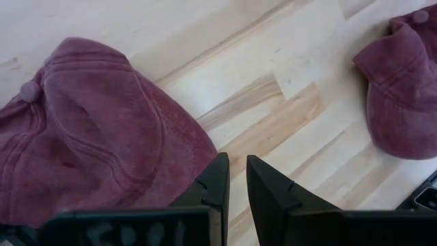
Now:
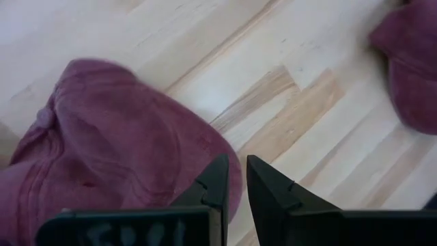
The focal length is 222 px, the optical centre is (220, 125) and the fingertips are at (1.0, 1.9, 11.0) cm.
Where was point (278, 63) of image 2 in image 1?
[268, 71]
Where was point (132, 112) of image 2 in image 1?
[122, 98]
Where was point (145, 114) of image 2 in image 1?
[135, 102]
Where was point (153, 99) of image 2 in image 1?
[144, 88]
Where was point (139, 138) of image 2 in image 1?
[126, 125]
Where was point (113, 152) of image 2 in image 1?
[98, 135]
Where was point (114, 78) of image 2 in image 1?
[109, 62]
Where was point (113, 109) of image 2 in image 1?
[103, 93]
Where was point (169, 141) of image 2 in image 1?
[154, 132]
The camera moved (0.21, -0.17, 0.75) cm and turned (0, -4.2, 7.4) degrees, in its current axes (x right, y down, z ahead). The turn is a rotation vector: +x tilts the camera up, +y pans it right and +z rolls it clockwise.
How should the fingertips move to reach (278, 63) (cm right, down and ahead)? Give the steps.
Match in image 1: (268, 71)
Lens distortion: small
Corrected for the turn = (268, 71) rotated by (0, 4.2, -7.4) degrees = (278, 63)
Shift in x = 278 - 278 = 0 px, too small to triangulate
Depth: about 26.1 cm
Right of the camera = (x - centre x) * depth / focal length = (278 - 220) * 26.1 / 222 = 6.8 cm
Down from the camera = (y - centre y) * depth / focal length = (63 - 125) * 26.1 / 222 = -7.3 cm
From the fingertips = (right, down, depth) - fingertips = (6.8, -7.3, 26.1) - (1.0, 1.9, 11.0) = (5.8, -9.2, 15.1) cm
Between the fingers? no
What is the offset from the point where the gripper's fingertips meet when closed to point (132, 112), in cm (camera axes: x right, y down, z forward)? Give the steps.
Match in image 1: (122, 98)
Lens distortion: small
Corrected for the turn = (122, 98) rotated by (0, 4.2, -7.4) degrees = (138, 110)
Shift in x = 138 - 132 = 6 px, too small to triangulate
Depth: about 16.8 cm
Right of the camera = (x - centre x) * depth / focal length = (132 - 220) * 16.8 / 222 = -6.7 cm
Down from the camera = (y - centre y) * depth / focal length = (112 - 125) * 16.8 / 222 = -1.0 cm
From the fingertips = (right, down, depth) - fingertips = (-6.7, -1.0, 16.8) - (1.0, 1.9, 11.0) = (-7.7, -2.9, 5.8) cm
Between the fingers? no
